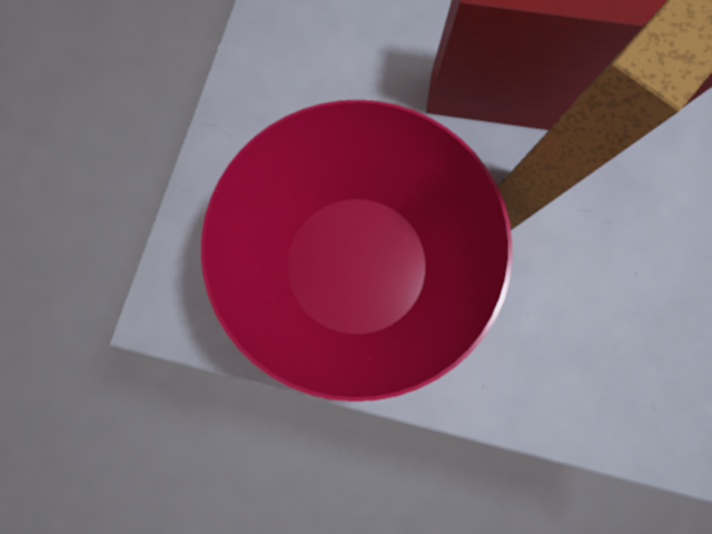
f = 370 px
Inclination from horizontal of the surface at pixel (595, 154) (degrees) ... 90
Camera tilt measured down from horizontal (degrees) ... 79
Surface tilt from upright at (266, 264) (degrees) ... 29
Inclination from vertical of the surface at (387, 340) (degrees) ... 30
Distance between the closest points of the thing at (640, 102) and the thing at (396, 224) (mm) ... 14
